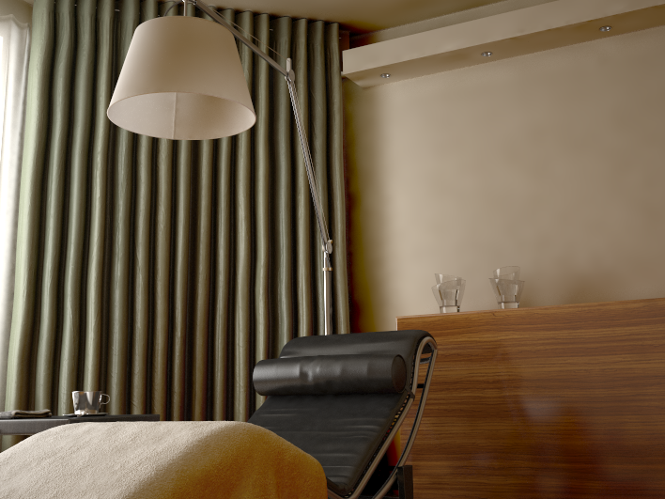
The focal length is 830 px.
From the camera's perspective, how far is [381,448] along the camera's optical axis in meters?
2.64

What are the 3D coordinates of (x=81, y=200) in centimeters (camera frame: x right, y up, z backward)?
(-113, 22, -374)

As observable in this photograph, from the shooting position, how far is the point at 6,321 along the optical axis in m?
3.66

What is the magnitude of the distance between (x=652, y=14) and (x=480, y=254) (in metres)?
1.32

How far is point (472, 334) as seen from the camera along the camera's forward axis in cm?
346

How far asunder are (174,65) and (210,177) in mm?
1621

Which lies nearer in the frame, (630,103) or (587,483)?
(587,483)

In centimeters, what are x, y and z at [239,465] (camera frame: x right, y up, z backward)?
(-21, -49, -192)

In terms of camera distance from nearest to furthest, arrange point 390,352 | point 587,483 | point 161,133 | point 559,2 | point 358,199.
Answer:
point 161,133 → point 390,352 → point 587,483 → point 559,2 → point 358,199

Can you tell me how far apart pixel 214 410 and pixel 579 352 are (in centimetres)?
165

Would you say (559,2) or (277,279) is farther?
(277,279)

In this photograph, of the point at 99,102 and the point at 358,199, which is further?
the point at 358,199

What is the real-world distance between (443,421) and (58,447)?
1857 millimetres

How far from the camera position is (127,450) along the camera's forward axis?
1897 mm

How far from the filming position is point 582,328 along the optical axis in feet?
10.7

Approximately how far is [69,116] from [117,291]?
0.86m

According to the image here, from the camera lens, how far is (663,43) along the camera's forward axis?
145 inches

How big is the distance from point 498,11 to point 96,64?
1.99 meters

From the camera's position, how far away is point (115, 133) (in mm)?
3880

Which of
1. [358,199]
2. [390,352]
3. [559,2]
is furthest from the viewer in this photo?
[358,199]

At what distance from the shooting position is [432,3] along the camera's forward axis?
161 inches

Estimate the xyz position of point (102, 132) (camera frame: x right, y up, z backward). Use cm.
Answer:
(-106, 54, -381)

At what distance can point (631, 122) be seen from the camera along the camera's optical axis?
12.1ft
